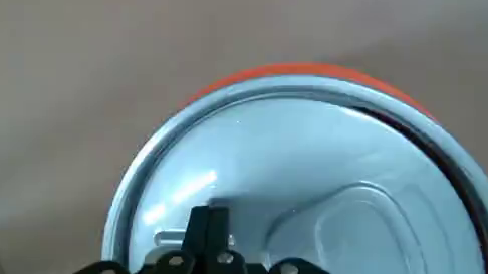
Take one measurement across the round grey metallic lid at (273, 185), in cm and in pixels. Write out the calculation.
Physical size ≈ 12.8 cm
Edge pixels: (135, 160), (471, 221)
Size in the image = √((471 - 135)² + (221 - 160)²) = 341 px
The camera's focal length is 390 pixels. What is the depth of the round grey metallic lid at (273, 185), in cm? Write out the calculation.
Distance from the camera = focal length × physical size / size in the image = 390 × 12.8 / 341 = 14.6 cm
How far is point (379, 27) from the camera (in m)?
0.345
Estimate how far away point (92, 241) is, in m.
0.398
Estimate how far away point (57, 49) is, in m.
0.403
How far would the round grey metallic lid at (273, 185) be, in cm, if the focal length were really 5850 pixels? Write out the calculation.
Distance from the camera = focal length × physical size / size in the image = 5850 × 12.8 / 341 = 219.6 cm
